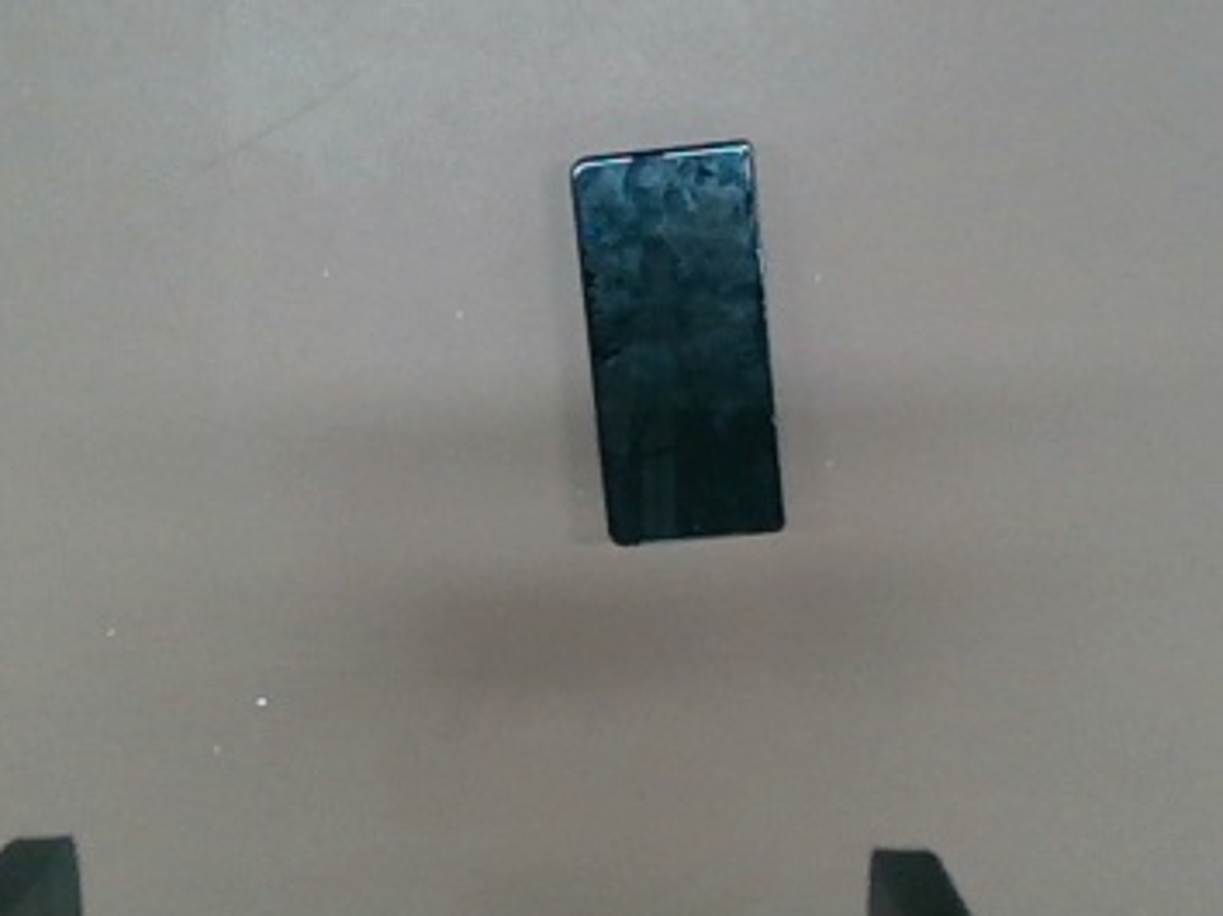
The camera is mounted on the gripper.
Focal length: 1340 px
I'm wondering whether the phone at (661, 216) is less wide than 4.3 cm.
no
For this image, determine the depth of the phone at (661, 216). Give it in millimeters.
524 mm
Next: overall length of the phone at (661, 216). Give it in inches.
6.1 in
